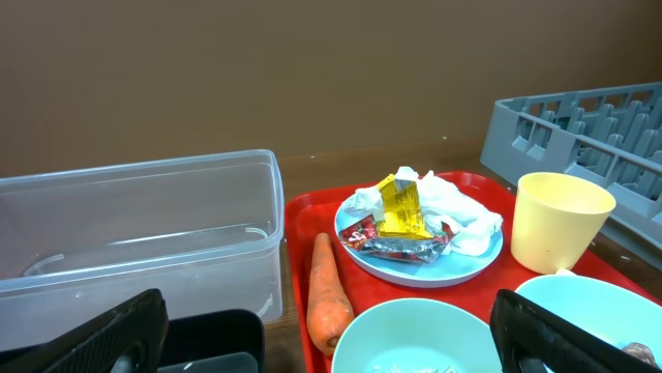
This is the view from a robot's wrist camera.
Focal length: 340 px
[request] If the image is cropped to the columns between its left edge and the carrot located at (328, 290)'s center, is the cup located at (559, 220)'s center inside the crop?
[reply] no
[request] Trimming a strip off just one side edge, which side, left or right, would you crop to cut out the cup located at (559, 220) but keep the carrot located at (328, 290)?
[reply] right
